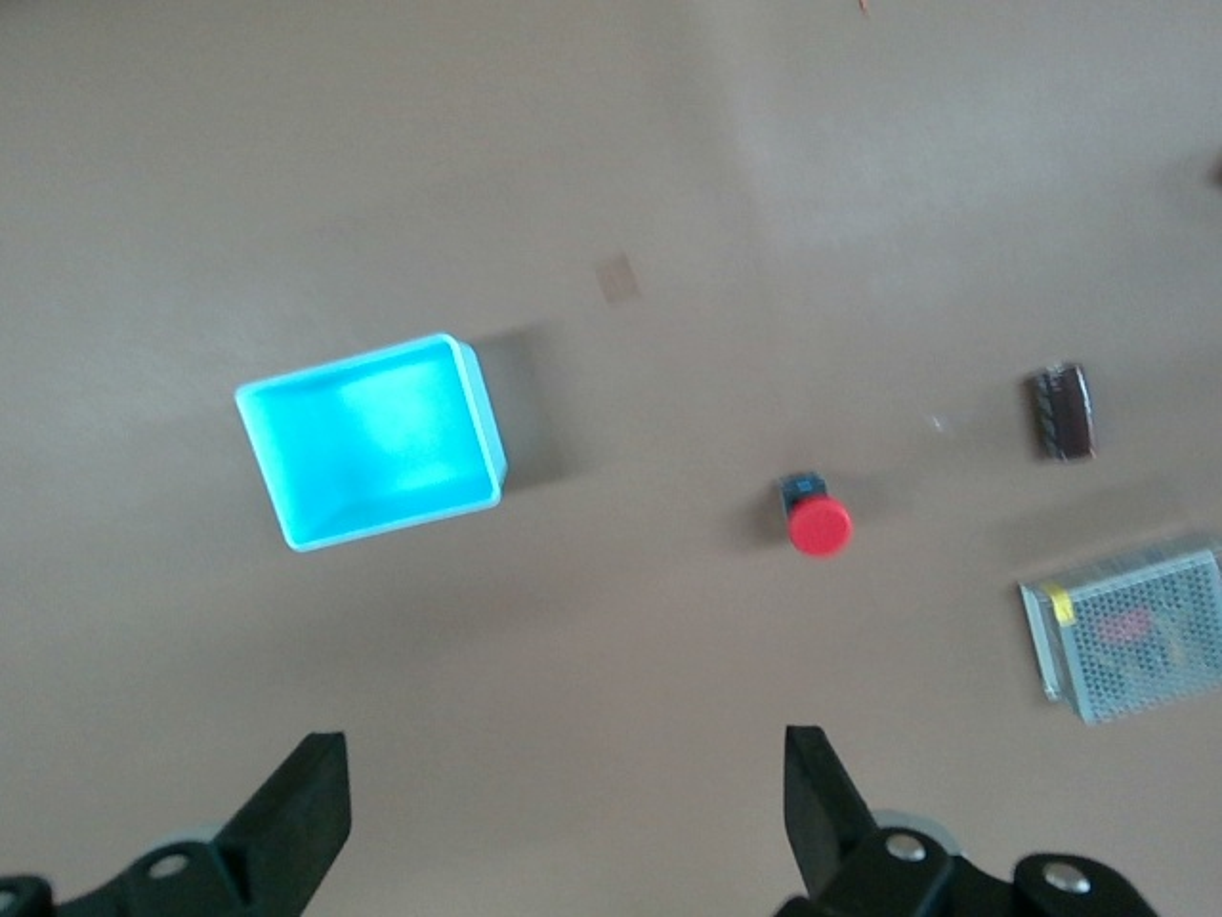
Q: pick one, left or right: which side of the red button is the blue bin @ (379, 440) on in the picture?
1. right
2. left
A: 2
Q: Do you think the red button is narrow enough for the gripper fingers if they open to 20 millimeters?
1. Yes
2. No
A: 2
